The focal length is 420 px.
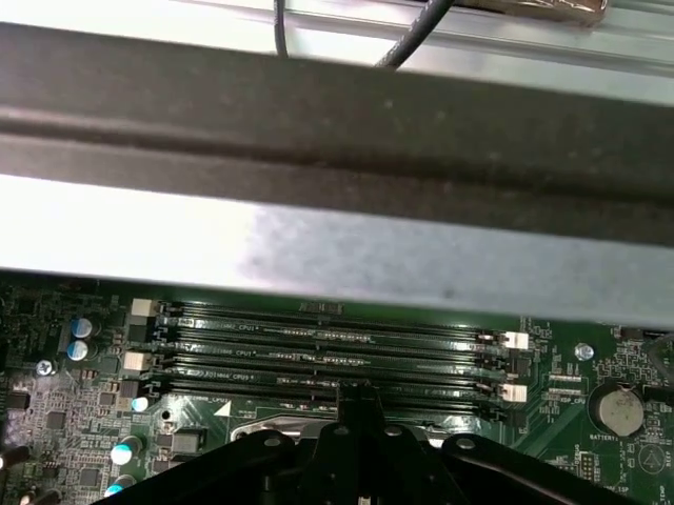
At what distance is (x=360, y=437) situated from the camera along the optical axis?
109mm

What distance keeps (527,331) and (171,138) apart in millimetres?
189

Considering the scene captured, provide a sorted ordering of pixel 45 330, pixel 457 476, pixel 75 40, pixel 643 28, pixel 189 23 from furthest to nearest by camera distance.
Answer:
1. pixel 643 28
2. pixel 189 23
3. pixel 45 330
4. pixel 457 476
5. pixel 75 40

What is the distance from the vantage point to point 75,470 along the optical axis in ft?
0.55

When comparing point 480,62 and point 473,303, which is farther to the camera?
point 480,62

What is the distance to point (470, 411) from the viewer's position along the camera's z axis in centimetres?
17.9

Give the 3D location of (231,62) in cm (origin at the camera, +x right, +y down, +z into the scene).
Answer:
(-0.8, -1.5, 3.2)

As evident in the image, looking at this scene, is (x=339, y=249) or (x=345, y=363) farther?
(x=345, y=363)

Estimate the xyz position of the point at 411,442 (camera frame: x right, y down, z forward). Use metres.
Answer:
(0.019, 0.046, 0.104)

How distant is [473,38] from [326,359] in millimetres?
191

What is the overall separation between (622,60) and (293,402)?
10.18 inches

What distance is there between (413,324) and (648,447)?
120 mm

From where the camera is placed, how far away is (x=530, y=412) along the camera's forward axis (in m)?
0.18

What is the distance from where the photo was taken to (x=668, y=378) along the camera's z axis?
0.18m

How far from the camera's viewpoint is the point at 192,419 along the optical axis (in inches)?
6.79

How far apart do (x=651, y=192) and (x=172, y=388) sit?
0.577 ft

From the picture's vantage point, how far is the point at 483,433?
0.586 ft

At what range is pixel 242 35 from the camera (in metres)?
0.22

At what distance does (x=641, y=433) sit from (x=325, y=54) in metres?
0.24

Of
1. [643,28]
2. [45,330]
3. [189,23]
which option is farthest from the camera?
[643,28]

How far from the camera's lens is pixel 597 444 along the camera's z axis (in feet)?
0.60

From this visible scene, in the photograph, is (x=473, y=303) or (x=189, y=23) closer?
(x=473, y=303)

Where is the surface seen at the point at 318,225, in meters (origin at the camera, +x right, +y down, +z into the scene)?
(-0.001, -0.003, 0.032)
